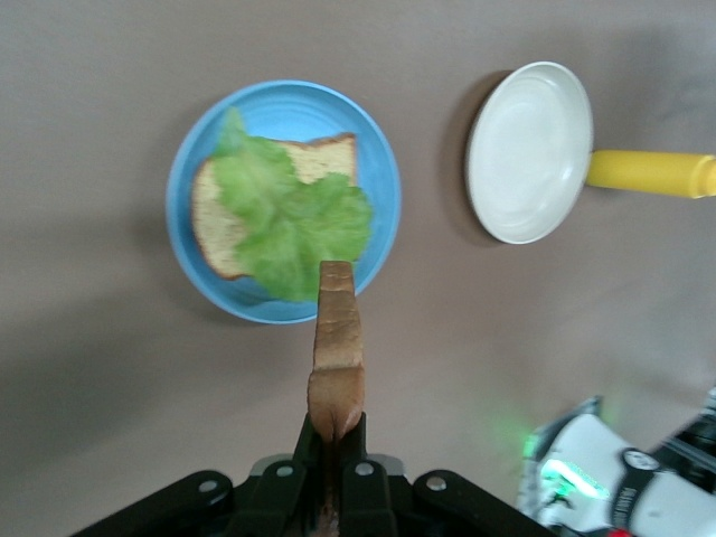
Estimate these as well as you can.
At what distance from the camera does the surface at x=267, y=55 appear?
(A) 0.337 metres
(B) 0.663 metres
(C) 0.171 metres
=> (A)
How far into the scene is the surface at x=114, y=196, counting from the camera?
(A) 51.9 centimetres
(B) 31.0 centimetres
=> (B)
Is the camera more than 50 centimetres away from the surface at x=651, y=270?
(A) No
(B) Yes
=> (B)
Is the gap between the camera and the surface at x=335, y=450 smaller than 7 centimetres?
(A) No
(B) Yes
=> (A)
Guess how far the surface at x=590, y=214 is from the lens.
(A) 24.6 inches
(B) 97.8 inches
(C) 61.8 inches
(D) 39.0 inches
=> (A)
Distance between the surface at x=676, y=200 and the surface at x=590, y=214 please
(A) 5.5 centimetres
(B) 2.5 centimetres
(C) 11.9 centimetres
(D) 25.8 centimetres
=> (D)
